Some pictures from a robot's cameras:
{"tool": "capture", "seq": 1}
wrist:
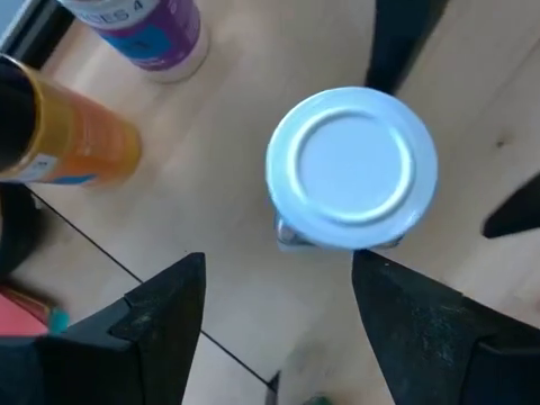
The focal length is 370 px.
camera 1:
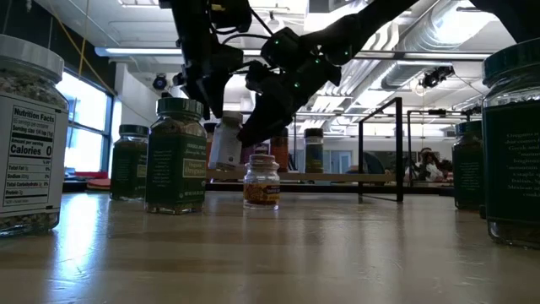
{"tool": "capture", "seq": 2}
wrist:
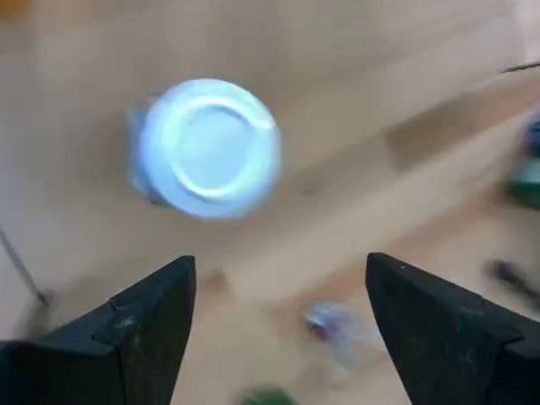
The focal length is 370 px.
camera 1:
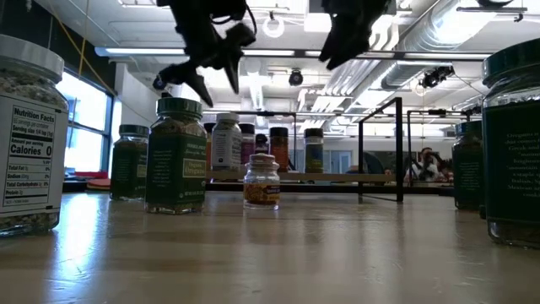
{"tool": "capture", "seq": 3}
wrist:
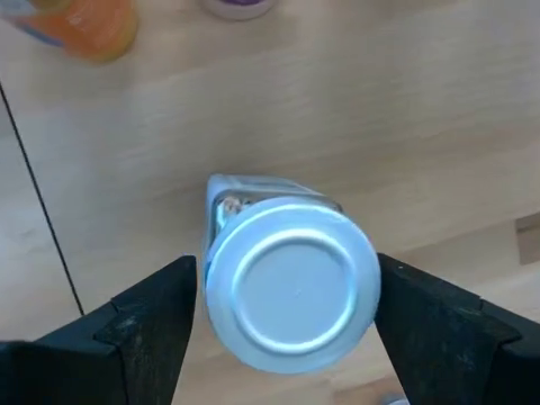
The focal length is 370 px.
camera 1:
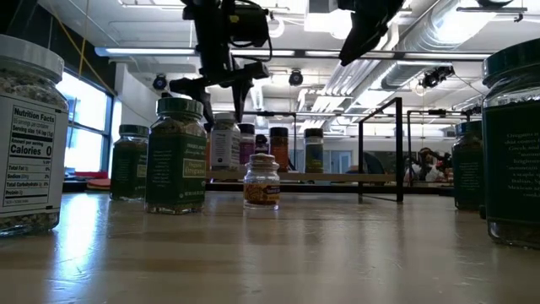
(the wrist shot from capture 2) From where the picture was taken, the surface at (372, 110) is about 269mm away.
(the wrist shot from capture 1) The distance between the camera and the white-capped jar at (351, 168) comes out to 97mm.
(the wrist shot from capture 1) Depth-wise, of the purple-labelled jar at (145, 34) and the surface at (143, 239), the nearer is the purple-labelled jar at (145, 34).
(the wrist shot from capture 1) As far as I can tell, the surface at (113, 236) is 212mm from the camera.
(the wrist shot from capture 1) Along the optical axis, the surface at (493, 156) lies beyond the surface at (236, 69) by 34mm.
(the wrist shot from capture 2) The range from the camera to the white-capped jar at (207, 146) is 113mm.
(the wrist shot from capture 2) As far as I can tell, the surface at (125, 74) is 196mm from the camera.
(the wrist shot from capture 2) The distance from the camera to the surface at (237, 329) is 299mm.
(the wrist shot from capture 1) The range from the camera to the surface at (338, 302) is 247mm.
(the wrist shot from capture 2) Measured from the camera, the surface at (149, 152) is 108mm away.
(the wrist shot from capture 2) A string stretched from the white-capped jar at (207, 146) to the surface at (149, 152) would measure 18mm.
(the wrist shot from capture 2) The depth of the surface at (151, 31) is 199mm.
